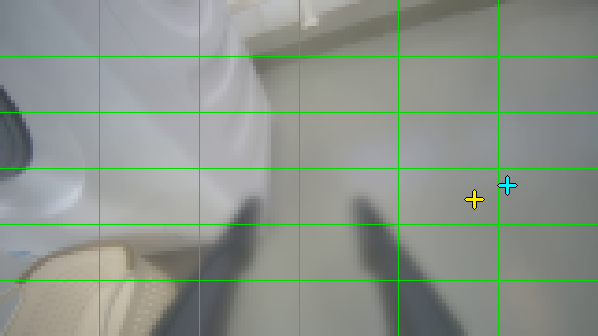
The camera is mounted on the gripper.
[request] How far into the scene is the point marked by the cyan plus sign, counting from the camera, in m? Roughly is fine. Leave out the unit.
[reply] 0.36
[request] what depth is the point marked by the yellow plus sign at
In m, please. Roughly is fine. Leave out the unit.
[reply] 0.36
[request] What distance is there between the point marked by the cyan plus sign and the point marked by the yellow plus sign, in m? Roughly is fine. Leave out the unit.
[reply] 0.06
